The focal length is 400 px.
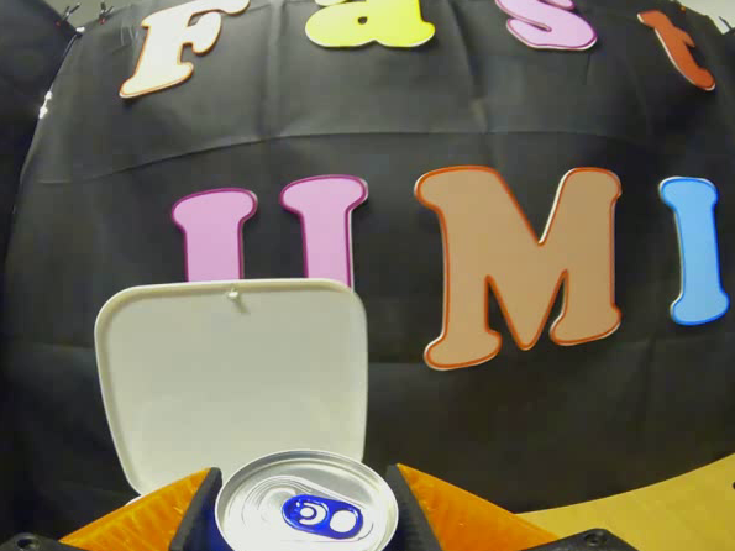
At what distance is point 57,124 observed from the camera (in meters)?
0.592

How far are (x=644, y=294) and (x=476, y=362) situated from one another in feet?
0.996

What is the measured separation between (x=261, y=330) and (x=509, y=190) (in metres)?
0.399

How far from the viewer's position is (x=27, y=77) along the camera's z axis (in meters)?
0.508

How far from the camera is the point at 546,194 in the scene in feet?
1.669

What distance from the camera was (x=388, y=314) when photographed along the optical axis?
529 millimetres

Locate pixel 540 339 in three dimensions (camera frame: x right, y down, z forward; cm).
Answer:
(25.1, 10.0, 51.7)

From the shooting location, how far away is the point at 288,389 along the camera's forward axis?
256 mm

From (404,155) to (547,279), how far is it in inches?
11.10

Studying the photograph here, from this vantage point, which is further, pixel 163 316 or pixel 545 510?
pixel 545 510

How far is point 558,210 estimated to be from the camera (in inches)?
19.83

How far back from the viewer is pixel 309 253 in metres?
0.535

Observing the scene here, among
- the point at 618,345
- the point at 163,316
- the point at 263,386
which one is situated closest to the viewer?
the point at 163,316

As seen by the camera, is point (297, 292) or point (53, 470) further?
point (53, 470)

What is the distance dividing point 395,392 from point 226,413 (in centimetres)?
33.3

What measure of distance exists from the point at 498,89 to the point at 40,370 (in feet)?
3.288

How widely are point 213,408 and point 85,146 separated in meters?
0.690

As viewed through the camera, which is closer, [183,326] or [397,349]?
[183,326]

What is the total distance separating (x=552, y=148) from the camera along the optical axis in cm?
51.4

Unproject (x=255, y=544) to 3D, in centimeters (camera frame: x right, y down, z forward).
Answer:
(-3.0, 9.1, 8.6)

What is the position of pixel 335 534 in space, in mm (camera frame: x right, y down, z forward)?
(-6, 89, 95)

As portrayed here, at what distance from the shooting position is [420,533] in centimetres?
8.7

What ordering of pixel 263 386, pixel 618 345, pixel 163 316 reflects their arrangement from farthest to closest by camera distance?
pixel 618 345 > pixel 263 386 > pixel 163 316
